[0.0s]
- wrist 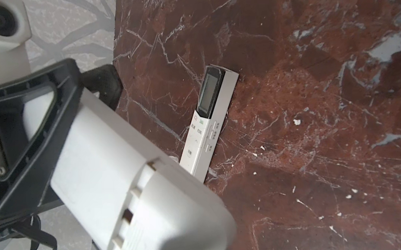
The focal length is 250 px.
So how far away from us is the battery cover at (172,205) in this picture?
0.093m
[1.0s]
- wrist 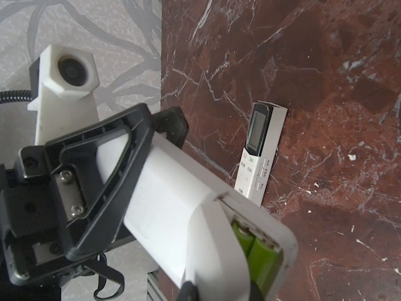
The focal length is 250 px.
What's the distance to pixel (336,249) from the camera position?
0.214m
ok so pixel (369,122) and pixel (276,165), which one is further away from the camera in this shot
Pixel (276,165)
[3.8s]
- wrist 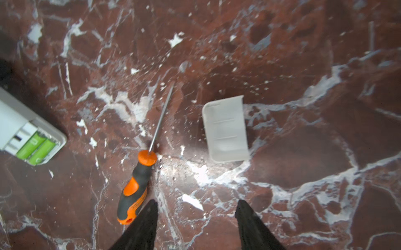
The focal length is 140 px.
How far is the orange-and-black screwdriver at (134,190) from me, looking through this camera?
0.145m
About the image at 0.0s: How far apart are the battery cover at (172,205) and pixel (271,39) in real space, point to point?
0.202m
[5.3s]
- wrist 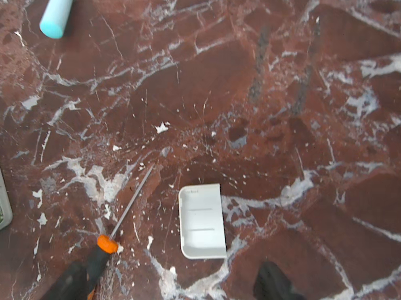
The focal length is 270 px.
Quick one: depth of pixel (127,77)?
0.287m
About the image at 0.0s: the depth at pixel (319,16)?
0.211m
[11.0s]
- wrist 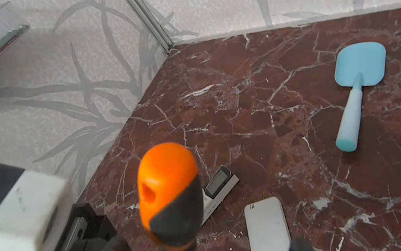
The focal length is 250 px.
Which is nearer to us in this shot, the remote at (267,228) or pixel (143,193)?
Pixel (143,193)
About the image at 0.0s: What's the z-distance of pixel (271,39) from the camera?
0.247m
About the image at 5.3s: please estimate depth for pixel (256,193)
0.255m
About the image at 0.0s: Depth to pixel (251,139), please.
0.261m
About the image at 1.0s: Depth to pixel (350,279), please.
0.201m
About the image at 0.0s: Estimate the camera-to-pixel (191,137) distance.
0.297m
